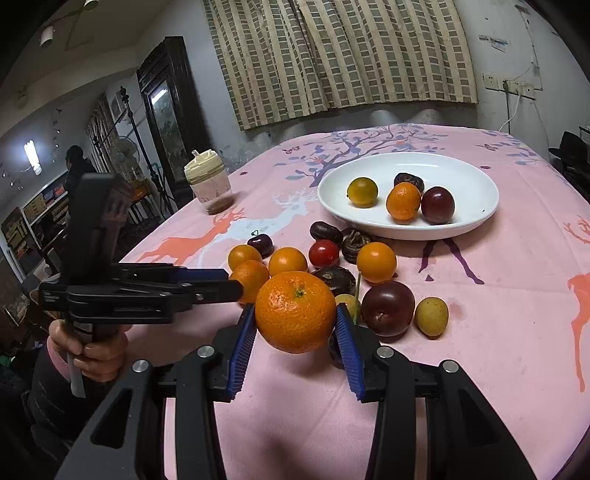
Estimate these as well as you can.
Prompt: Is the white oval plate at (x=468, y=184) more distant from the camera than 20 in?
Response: no

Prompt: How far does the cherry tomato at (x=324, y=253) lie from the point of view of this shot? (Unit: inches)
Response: I'd say 8.5 in.

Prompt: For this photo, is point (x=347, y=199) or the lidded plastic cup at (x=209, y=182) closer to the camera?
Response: That would be point (x=347, y=199).

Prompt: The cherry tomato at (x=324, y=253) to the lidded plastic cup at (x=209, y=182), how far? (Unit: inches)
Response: The distance is about 12.0 in.

